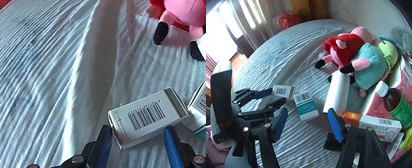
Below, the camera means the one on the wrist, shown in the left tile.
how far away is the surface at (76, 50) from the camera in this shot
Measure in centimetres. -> 20.1
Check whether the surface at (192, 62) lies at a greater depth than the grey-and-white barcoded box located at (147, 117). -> yes
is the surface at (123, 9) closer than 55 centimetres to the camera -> yes
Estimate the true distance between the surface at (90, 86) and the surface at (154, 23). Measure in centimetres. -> 14.5
